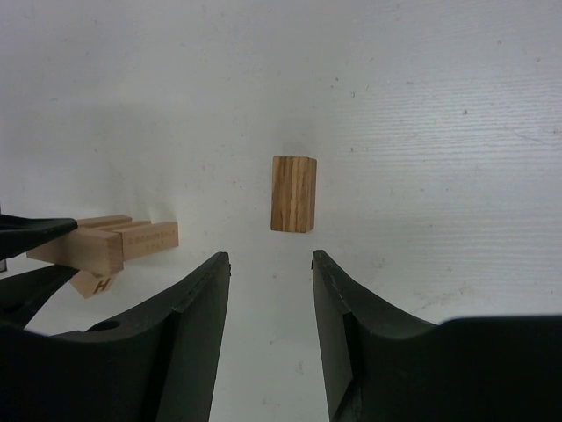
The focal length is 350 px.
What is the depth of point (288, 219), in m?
0.28
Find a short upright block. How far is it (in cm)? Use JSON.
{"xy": [293, 193], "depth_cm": 27.4}
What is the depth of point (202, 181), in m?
0.33
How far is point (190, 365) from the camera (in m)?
0.08
